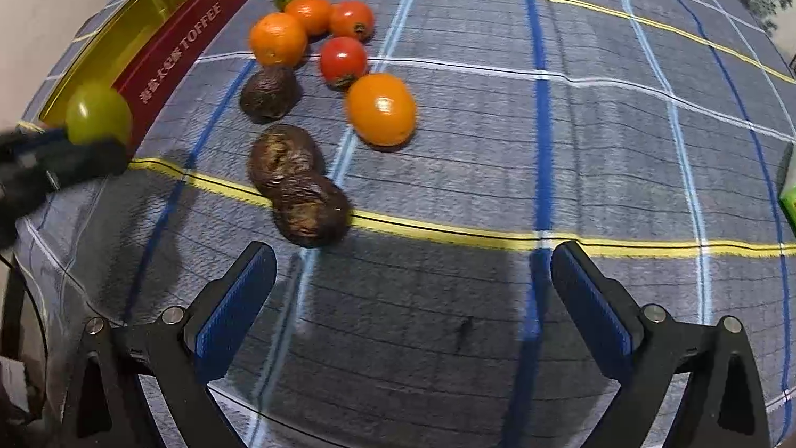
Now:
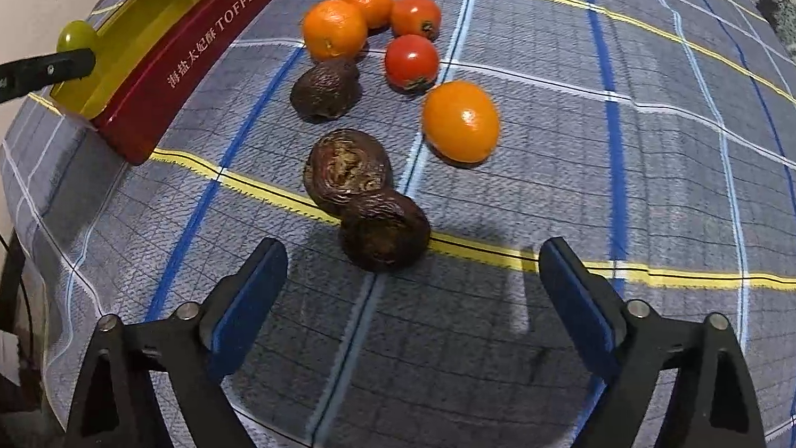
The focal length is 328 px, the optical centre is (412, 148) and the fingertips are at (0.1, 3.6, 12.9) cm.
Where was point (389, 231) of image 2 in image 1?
[309, 207]
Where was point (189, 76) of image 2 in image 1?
[160, 92]
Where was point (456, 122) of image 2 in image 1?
[373, 111]
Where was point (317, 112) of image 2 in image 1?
[262, 114]
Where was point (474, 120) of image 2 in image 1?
[389, 106]
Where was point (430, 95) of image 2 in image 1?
[351, 89]
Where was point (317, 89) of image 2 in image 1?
[258, 92]
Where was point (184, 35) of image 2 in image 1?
[152, 55]
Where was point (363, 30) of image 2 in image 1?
[302, 37]
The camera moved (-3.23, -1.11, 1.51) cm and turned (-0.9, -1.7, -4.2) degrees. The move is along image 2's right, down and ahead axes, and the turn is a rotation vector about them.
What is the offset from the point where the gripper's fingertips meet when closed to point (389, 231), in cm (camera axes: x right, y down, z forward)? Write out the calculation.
Same point in image 1: (309, 207)
Lens distortion: small
Corrected for the turn = (309, 207) rotated by (0.9, 1.7, 4.2) degrees = (316, 194)
Disparity in x = 316 - 389 = -73 px
Pixels from centre = 316 - 412 = -96 px
Depth = (focal length * move right - pixels from centre * move ahead) / disparity = (328 * (-3.23) - (-96) * 1.51) / (-73) = (-1059.44 - (-144.96)) / (-73) = -914.48 / (-73) = 12.5 cm
Right of the camera = (x - centre x) * depth / focal length = (389 - 412) * 12.5 / 328 = -0.9 cm
Down from the camera = (y - centre y) * depth / focal length = (231 - 148) * 12.5 / 328 = 3.2 cm
From the fingertips = (right, down, depth) - fingertips = (-0.9, 3.2, 12.5) - (0.1, 3.6, 12.9) = (-1.0, -0.4, -0.4) cm
Would the fingertips close on that exact spot? yes
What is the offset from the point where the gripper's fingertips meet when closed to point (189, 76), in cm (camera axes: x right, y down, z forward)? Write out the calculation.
Same point in image 1: (160, 92)
Lens distortion: too large to triangulate
Depth ~ 19.5 cm
Right of the camera ~ -16.3 cm
Down from the camera ~ -5.3 cm
From the fingertips = (right, down, depth) - fingertips = (-16.3, -5.3, 19.5) - (0.1, 3.6, 12.9) = (-16.4, -8.9, 6.6) cm
Would the fingertips close on that exact spot? no
